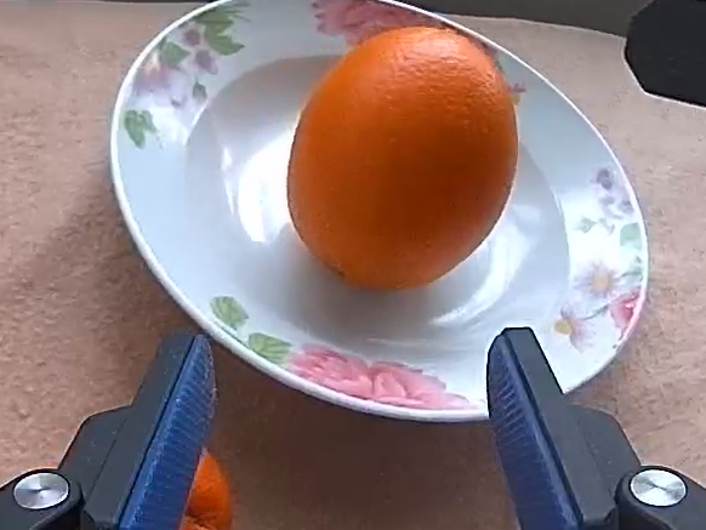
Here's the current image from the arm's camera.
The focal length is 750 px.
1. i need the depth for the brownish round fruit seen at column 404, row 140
189 mm.
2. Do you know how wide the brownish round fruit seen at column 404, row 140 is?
62 mm.
